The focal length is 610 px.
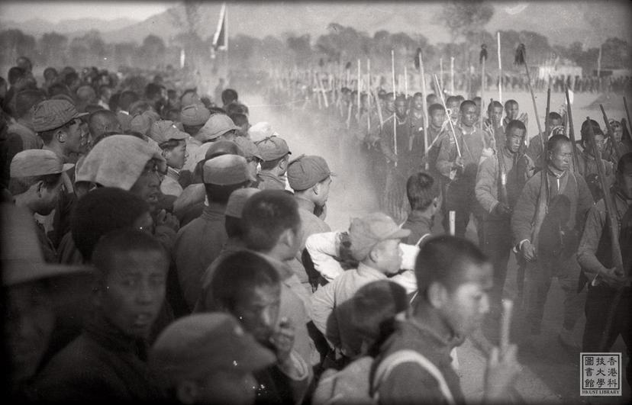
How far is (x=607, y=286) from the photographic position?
4.16 m

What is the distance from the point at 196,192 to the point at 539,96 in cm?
1377

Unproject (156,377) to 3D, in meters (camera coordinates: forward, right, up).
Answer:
(2.20, -0.58, -0.64)

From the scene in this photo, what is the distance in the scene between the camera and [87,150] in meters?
5.70

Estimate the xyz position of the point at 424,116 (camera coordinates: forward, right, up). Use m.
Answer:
(9.04, 1.62, 1.29)

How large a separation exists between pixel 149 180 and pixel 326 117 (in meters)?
16.1

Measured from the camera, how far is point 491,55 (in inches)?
1003

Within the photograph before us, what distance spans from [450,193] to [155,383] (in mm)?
6103

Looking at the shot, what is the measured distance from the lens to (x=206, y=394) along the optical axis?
1.82 m

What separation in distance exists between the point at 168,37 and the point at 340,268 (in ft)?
255

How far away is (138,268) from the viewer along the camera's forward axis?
2.29 metres

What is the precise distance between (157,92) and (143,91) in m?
3.48

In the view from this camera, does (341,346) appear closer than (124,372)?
No

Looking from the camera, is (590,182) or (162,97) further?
(162,97)

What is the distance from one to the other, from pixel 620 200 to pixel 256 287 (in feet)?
10.7

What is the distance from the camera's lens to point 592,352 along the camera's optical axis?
4.19 metres

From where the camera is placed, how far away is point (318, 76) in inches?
1122

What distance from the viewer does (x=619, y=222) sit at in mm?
4324

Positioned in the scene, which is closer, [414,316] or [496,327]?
[414,316]

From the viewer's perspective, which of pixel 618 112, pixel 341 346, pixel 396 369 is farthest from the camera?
pixel 618 112

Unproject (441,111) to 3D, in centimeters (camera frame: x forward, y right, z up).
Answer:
(954, 198, 143)

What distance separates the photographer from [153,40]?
61.2 meters

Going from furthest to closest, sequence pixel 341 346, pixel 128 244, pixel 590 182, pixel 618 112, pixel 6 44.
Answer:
pixel 6 44, pixel 618 112, pixel 590 182, pixel 341 346, pixel 128 244
